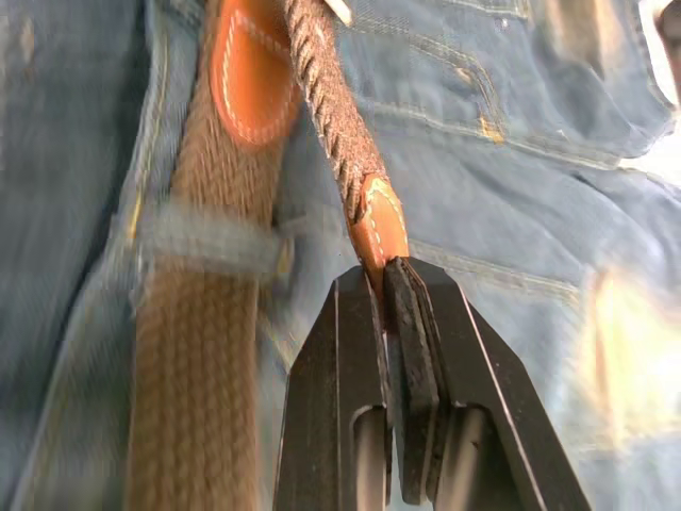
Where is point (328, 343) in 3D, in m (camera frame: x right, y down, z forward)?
(-0.002, 0.015, 0.067)

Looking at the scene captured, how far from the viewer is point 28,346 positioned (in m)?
0.110

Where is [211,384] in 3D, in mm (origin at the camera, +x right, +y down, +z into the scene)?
(-37, 38, 118)

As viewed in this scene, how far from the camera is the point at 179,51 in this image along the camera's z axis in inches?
5.52

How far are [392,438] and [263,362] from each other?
87mm

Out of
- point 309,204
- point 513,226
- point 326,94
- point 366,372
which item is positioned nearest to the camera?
point 366,372

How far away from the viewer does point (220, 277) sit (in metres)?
0.135

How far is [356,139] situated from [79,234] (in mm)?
87

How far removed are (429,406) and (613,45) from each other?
35.1cm

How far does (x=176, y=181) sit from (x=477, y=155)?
0.146 meters

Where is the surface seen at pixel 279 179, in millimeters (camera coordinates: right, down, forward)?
(-23, -27, 156)

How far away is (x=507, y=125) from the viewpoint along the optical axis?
228 mm

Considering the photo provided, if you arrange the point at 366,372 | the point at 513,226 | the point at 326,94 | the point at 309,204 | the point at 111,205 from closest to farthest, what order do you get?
1. the point at 366,372
2. the point at 326,94
3. the point at 111,205
4. the point at 309,204
5. the point at 513,226

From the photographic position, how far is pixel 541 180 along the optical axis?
231 millimetres

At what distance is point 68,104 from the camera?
128 mm

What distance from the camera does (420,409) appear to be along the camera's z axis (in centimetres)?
6.1

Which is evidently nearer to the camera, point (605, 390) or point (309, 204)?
point (309, 204)

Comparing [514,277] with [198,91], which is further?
[514,277]

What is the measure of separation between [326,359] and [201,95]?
0.111 metres

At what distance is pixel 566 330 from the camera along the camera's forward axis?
23.2cm

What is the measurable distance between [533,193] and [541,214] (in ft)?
0.040

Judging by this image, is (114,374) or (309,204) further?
(309,204)

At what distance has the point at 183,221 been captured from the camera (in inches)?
5.22
